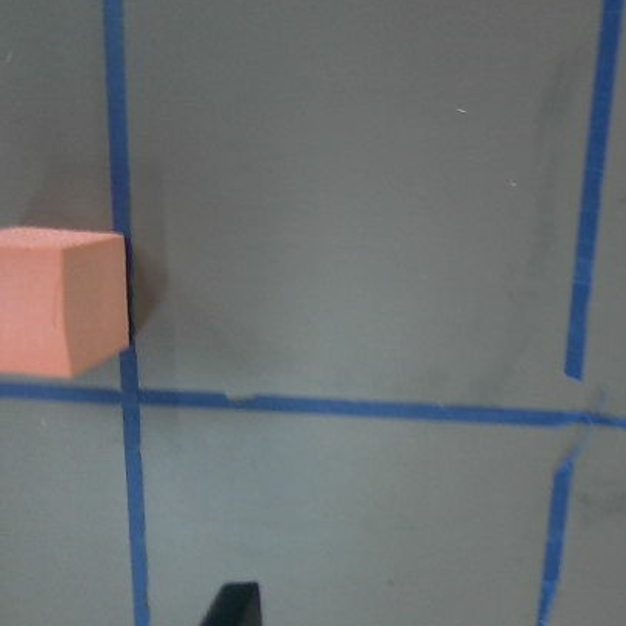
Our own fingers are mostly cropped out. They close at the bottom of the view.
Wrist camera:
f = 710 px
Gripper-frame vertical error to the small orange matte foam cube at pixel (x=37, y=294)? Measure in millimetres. up by 61 mm
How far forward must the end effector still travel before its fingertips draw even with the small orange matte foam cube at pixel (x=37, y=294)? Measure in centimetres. around 17.1 cm
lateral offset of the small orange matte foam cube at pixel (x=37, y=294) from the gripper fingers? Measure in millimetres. left by 189 mm
